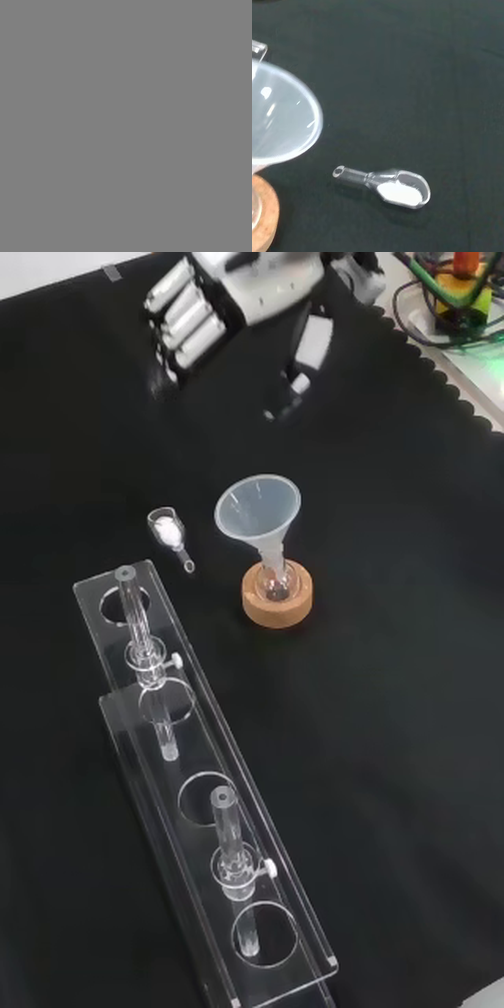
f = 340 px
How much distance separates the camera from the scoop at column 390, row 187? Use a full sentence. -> Measured from the camera, the scoop at column 390, row 187 is 36.9cm away.
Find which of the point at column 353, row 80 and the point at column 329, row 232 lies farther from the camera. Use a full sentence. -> Comparing the point at column 353, row 80 with the point at column 329, row 232, the object at greater depth is the point at column 353, row 80.
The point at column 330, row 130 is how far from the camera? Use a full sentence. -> The distance from the camera to the point at column 330, row 130 is 40.7cm.
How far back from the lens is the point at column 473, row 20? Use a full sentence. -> From the lens, the point at column 473, row 20 is about 67.5cm away.
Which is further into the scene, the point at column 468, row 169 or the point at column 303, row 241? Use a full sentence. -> Of the pair the point at column 468, row 169 and the point at column 303, row 241, the one farther out is the point at column 468, row 169.
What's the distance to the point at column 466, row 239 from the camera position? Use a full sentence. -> Relative to the camera, the point at column 466, row 239 sits at a depth of 37.7cm.
